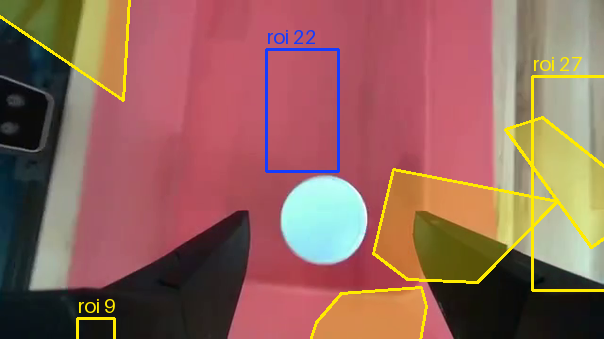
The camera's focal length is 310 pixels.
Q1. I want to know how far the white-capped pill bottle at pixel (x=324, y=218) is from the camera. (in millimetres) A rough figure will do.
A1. 127 mm.

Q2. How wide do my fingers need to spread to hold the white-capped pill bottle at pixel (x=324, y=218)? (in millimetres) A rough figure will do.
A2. 35 mm.

